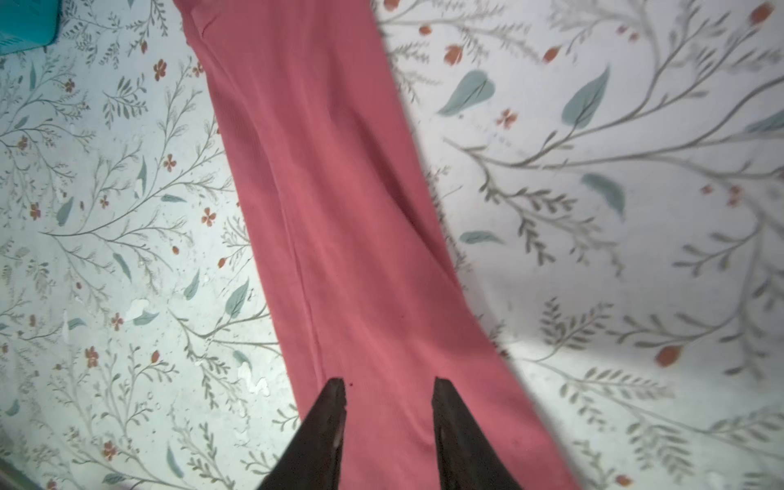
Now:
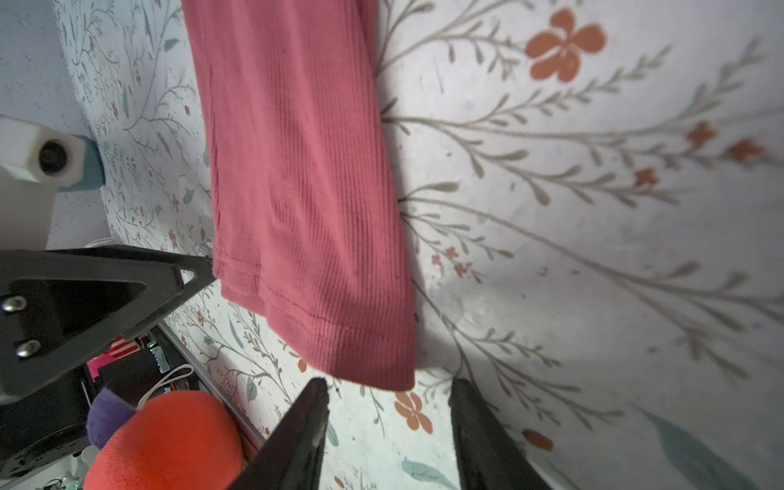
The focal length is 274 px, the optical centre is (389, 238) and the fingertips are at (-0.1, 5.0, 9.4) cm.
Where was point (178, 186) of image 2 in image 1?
[130, 306]
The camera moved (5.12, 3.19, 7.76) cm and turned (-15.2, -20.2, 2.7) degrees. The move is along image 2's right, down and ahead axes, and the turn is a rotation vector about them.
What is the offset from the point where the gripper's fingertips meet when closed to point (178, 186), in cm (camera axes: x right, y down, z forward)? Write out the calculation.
Same point in image 1: (130, 306)
Lens distortion: small
Without the rotation = (130, 306) rotated by (15.2, 20.2, -2.7) degrees = (277, 233)
Shift in x = 277 - 178 = 99 px
Pixels from centre = 277 - 389 = -112 px
Depth = (focal length · move right - pixels from centre · move ahead) / shift = (274 · 5.12 - (-112) · 7.76) / 99 = (1402.88 - (-869.12)) / 99 = 2272 / 99 = 22.9 cm
Right of the camera ≈ -17.7 cm
Down from the camera ≈ -4.1 cm
From the fingertips = (right, down, depth) - fingertips = (-17.7, -4.1, 22.9) - (-0.1, 5.0, 9.4) = (-17.6, -9.1, 13.5) cm
Between the fingers? no
